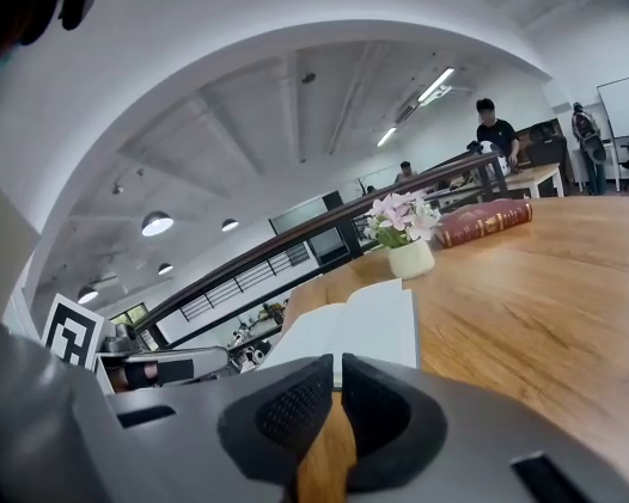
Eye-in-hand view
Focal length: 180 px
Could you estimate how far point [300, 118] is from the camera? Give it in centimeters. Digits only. 356.3
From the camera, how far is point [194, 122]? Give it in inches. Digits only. 96.7
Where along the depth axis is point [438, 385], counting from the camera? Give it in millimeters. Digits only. 56
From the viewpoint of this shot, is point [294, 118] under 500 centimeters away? Yes
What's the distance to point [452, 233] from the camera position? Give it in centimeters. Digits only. 38.7
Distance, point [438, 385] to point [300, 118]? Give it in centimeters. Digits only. 462.8
